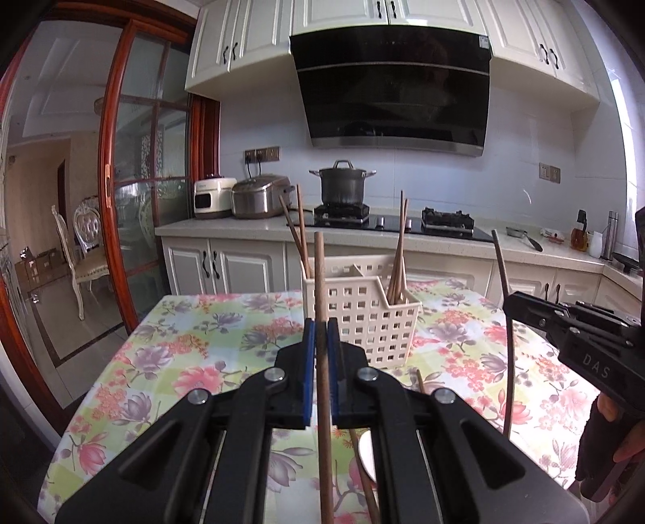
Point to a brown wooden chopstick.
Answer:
(320,290)

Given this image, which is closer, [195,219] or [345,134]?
[345,134]

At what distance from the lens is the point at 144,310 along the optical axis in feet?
4.028

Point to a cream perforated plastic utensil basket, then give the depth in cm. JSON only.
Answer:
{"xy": [383, 327], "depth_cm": 30.6}

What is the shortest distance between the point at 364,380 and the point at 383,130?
125.0 centimetres

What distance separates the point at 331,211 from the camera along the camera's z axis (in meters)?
1.046

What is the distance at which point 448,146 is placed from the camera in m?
1.020

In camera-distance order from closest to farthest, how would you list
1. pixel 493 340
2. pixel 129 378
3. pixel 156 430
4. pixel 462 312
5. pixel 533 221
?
pixel 156 430, pixel 129 378, pixel 493 340, pixel 462 312, pixel 533 221

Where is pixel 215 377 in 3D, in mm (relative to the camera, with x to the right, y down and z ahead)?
(-152, 160, 306)

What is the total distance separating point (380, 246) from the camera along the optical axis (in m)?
0.782

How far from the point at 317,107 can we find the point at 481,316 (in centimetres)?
113.8

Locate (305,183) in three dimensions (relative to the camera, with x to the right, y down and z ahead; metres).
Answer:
(-0.095, -0.482, 1.405)

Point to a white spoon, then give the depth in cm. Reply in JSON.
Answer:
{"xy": [365, 456], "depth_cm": 18.8}

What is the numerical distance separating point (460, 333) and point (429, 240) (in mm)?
389

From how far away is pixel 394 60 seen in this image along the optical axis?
778mm

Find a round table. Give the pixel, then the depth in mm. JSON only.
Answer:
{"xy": [169, 363], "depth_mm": 320}

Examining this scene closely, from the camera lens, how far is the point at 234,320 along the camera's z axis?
1.509 ft

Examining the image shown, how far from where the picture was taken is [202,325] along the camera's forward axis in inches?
17.24

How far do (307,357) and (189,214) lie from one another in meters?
1.755

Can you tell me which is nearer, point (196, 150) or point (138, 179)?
point (138, 179)

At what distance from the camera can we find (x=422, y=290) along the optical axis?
1.961 feet
